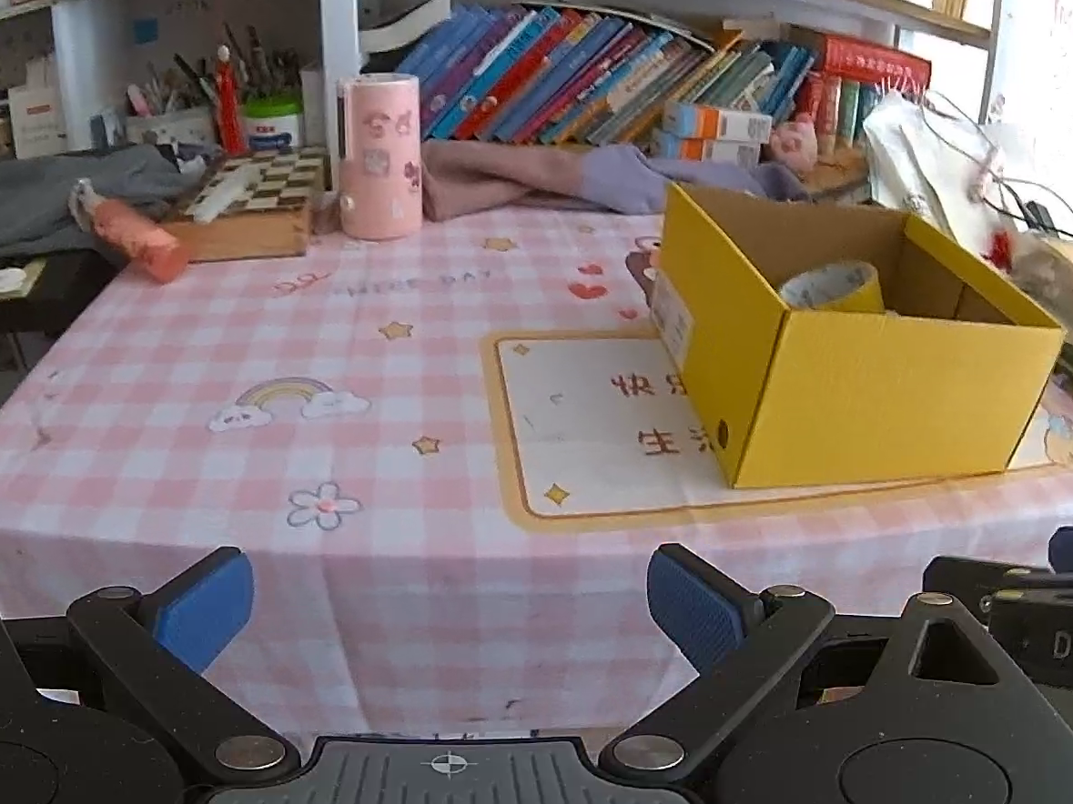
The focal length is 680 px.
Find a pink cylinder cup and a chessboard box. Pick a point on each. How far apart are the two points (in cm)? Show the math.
Pink cylinder cup: pixel (379, 169), depth ≈ 63.4 cm
Chessboard box: pixel (255, 208), depth ≈ 62.7 cm
Gap in the image plane ≈ 12.7 cm
Depth gap = 63.4 − 62.7 = 0.7 cm
Straight-line distance = √(gap in the image plane² + depth gap²) = √(12.7² + 0.7²) = 12.7 cm
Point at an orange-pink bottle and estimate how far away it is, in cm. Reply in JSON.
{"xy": [136, 236], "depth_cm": 58.0}
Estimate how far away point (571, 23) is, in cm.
78.5
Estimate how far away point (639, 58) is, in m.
0.806
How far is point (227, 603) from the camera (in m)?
0.118
